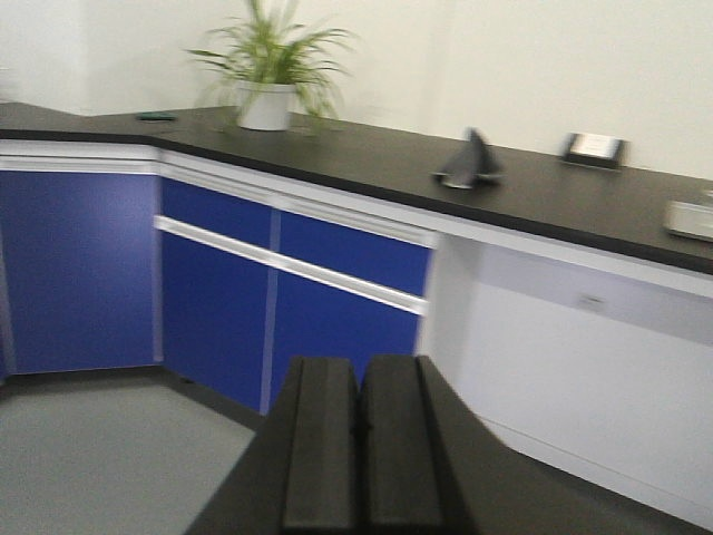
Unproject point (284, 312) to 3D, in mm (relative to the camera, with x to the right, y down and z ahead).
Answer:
(-169, 155, 1334)

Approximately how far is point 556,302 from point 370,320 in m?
0.480

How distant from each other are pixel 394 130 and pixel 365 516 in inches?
70.52

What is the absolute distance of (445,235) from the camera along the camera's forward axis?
110.4cm

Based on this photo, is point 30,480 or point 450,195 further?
point 30,480

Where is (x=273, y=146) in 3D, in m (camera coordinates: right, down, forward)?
(-0.202, -0.254, 1.377)

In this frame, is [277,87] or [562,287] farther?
[277,87]

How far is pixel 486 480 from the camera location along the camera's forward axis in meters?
0.074

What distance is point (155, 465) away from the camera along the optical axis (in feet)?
4.503

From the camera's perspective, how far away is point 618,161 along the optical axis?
4.739ft

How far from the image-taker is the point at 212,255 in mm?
1414

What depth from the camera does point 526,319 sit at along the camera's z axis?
140.1 cm

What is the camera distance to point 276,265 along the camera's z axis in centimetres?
131.0

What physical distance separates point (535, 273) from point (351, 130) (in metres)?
0.726

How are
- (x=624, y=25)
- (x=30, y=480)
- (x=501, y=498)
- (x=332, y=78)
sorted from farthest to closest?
(x=332, y=78) > (x=624, y=25) > (x=30, y=480) > (x=501, y=498)

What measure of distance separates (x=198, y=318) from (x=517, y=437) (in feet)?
3.017

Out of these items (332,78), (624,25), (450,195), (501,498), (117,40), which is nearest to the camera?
(501,498)

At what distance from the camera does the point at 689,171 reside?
144.2 centimetres

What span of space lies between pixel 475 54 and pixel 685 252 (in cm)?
100.2

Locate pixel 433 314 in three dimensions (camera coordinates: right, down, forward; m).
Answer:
(0.171, 0.143, 1.189)

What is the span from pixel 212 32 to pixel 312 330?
43.78 inches

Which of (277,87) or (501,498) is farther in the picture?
(277,87)

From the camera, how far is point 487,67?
5.381 ft
